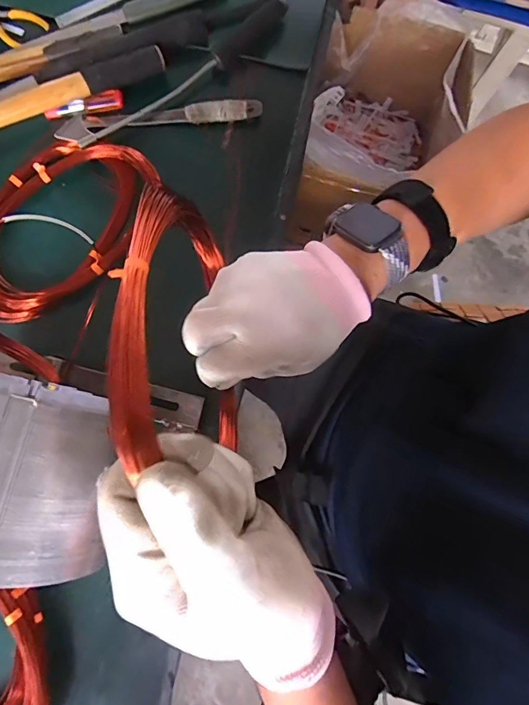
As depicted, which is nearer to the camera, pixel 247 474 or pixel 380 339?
pixel 247 474

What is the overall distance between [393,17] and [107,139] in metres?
0.773

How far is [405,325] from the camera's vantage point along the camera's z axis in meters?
0.501

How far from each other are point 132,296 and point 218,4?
47.9cm

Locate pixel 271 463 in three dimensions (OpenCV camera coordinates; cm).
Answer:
(1.6, 29.9, 116.8)

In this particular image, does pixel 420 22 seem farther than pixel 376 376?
Yes

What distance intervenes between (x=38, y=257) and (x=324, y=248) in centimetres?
29.7

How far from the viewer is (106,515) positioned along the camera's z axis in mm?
170

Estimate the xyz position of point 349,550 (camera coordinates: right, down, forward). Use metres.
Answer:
(0.072, 0.171, 0.381)

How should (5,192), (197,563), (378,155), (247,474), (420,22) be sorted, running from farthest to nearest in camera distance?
(378,155) > (420,22) > (5,192) > (247,474) > (197,563)

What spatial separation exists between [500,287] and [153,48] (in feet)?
3.881

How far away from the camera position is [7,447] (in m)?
0.200

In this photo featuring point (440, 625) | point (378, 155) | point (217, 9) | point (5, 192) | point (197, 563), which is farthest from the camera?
point (378, 155)

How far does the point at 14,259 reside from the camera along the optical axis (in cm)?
40.2

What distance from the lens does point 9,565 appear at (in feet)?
0.660

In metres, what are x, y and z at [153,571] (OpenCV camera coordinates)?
(-0.045, 0.087, 0.169)

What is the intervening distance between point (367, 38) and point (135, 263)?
3.299 ft

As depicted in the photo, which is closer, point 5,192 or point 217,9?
point 5,192

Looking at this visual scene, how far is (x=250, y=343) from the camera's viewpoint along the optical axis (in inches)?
9.75

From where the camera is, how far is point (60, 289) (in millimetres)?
395

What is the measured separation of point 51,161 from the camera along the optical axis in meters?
0.417

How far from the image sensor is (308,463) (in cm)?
49.0

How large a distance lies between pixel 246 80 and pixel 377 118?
77.6 centimetres
